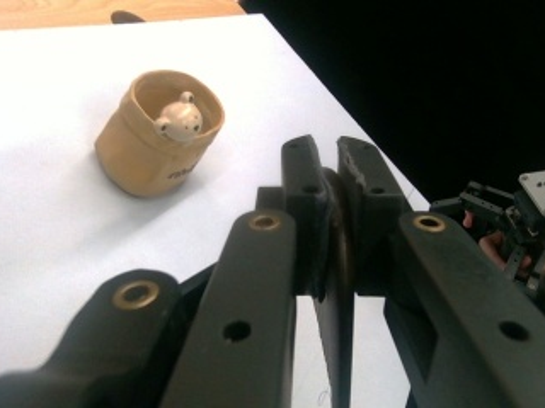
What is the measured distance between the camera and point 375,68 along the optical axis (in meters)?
1.129

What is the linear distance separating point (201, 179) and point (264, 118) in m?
0.150

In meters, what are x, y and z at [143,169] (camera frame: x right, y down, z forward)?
(-0.097, -0.027, 0.290)

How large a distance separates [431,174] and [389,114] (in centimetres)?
26.3

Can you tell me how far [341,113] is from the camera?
60.1cm

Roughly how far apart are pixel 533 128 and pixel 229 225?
1111mm

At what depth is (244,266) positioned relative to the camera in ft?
0.229

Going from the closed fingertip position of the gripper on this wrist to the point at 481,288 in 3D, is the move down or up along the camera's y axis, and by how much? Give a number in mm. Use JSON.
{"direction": "down", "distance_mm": 19}

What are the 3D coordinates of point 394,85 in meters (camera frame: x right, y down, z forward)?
(0.385, -0.373, 1.137)

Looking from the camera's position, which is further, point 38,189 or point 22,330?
point 38,189

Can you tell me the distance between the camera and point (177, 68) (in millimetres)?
430

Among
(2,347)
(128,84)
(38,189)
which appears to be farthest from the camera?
(128,84)

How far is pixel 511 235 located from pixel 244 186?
0.302m

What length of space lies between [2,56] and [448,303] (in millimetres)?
382

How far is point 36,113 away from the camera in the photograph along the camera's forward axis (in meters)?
0.307

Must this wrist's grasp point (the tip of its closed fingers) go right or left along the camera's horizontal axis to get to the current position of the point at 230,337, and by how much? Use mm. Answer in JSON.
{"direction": "left", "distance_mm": 20}

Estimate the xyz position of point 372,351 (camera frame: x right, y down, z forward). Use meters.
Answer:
(0.103, 0.152, 0.373)

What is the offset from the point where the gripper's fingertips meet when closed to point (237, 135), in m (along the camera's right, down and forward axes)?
(-0.052, -0.074, 0.321)

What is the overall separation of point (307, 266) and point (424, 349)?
0.033m

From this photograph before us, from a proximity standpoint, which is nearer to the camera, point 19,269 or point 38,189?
point 19,269

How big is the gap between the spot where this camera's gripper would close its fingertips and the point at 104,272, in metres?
0.217

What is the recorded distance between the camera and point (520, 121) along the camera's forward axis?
1053 mm

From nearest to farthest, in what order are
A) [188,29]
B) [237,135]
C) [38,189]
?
[38,189] < [237,135] < [188,29]

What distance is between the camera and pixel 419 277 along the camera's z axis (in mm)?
68

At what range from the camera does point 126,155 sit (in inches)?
11.28

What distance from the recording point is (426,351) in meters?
0.071

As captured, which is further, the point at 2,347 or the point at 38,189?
the point at 38,189
